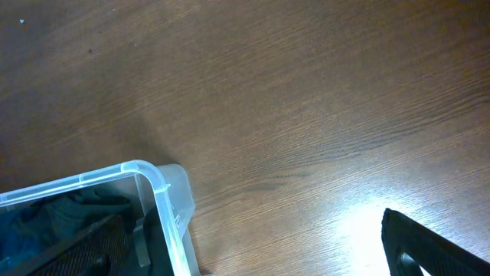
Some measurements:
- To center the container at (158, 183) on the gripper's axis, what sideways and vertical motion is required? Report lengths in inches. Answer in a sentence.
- In the gripper's frame, pointing the fingers straight at the container at (158, 183) calls for a shift of 3.2 in to the left and 2.6 in down.
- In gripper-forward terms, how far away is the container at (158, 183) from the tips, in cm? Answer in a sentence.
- Along the tool axis, the container at (158, 183) sits beyond the tool tip by 12.4 cm.
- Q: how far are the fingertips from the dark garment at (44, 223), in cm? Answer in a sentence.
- The gap between the jaw tips and the dark garment at (44, 223) is about 36.1 cm.
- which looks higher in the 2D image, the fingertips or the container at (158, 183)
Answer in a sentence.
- In the 2D image, the container at (158, 183) appears higher than the fingertips.
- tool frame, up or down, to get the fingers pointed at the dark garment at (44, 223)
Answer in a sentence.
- For pointing at the dark garment at (44, 223), the required vertical shift in the gripper frame is down.
